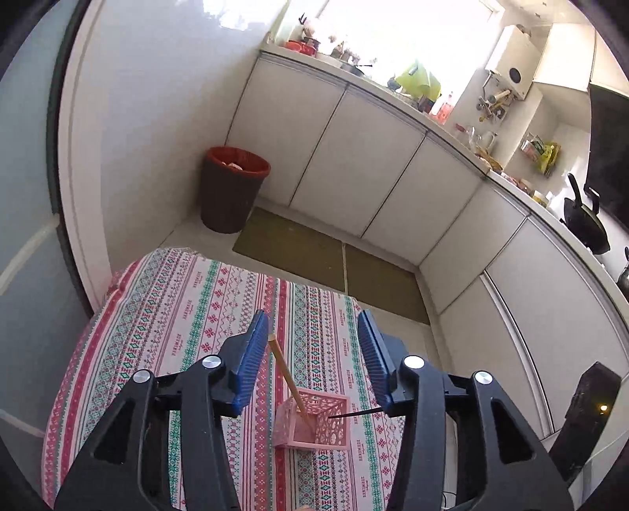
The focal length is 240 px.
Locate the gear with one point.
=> I can't tell, because I don't see any gear.
